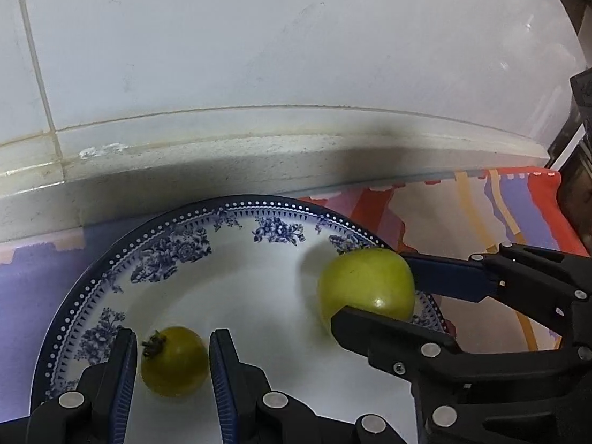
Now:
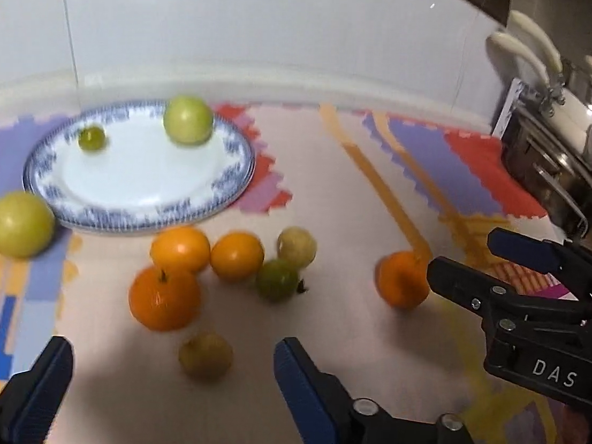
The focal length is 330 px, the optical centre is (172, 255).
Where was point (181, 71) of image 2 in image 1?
[301, 123]
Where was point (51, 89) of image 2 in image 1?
out of view
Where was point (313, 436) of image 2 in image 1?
on the gripper
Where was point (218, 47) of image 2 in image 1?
[374, 82]
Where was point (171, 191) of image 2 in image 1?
out of view
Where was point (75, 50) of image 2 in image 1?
[50, 79]
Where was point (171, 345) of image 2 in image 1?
out of view
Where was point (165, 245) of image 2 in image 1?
out of view
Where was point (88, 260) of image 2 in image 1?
out of view
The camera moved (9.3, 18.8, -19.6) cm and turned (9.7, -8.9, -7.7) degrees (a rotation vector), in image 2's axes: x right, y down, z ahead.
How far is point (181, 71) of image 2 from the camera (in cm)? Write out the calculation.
Match in image 1: (301, 123)
Lens distortion: too large to triangulate
Estimated depth: about 35.4 cm
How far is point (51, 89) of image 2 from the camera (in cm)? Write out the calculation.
Match in image 1: out of view, so can't triangulate
Estimated depth: about 35.1 cm
